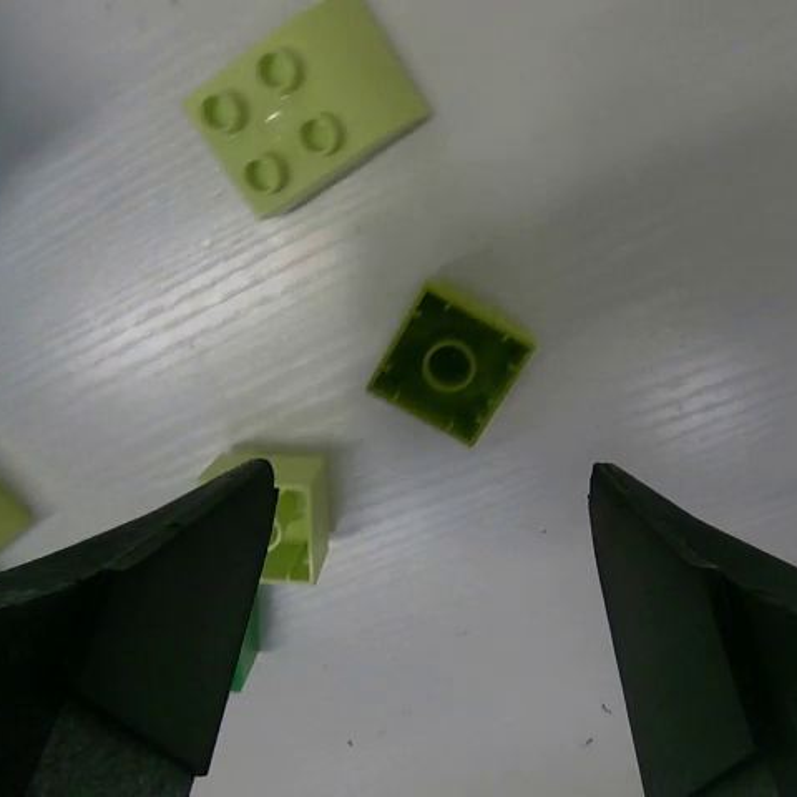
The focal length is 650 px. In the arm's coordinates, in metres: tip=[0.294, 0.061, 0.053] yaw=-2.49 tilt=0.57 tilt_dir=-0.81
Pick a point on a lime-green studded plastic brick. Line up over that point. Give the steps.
Lime-green studded plastic brick: pixel (319, 95)
Where the gripper would land: (437, 447)
Offset right in the picture: about -0.026 m
Offset up in the picture: about 0.083 m
Picture right, in the arm's axes = (cos(yaw), sin(yaw)) = (cos(-2.49), sin(-2.49)) = (-0.795, -0.606)
Picture up, in the arm's axes = (-sin(yaw), cos(yaw)) = (0.606, -0.795)
Move = offset right * picture right + offset up * picture up = -0.026 * (-0.795, -0.606) + 0.083 * (0.606, -0.795) = (0.071, -0.050) m
New position = tip + move = (0.294, 0.061) + (0.071, -0.050) = (0.365, 0.011) m
Distance to move = sqrt(0.071^2 + (-0.050)^2) = 0.087 m
Lined up before the move (within 0.02 m)? 0.087 >= 0.02, so no
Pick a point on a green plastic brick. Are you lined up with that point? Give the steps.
Green plastic brick: pixel (457, 356)
Where the gripper would land: (437, 447)
Offset right in the picture: about 0.004 m
Offset up in the picture: about 0.022 m
Picture right, in the arm's axes = (cos(yaw), sin(yaw)) = (cos(-2.49), sin(-2.49)) = (-0.795, -0.606)
Picture up, in the arm's axes = (-sin(yaw), cos(yaw)) = (0.606, -0.795)
Move = offset right * picture right + offset up * picture up = 0.004 * (-0.795, -0.606) + 0.022 * (0.606, -0.795) = (0.010, -0.020) m
New position = tip + move = (0.294, 0.061) + (0.010, -0.020) = (0.304, 0.041) m
Distance to move = sqrt(0.010^2 + (-0.020)^2) = 0.022 m
Lined up (within 0.02 m)? 0.022 >= 0.02, so no
